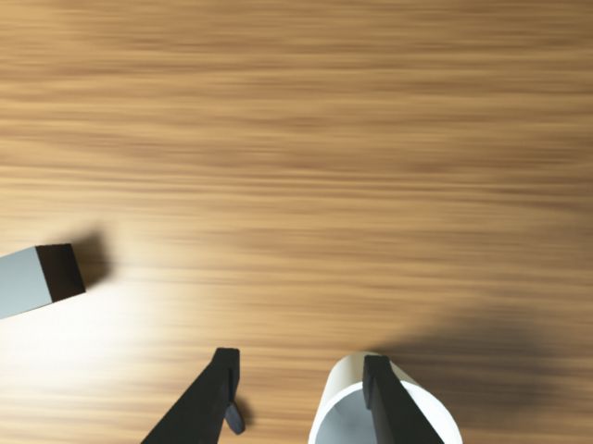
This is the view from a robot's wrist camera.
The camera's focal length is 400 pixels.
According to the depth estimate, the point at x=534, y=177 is 294 millimetres from the camera.
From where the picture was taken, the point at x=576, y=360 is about 291 millimetres away.
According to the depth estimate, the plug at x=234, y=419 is 292 millimetres from the camera.
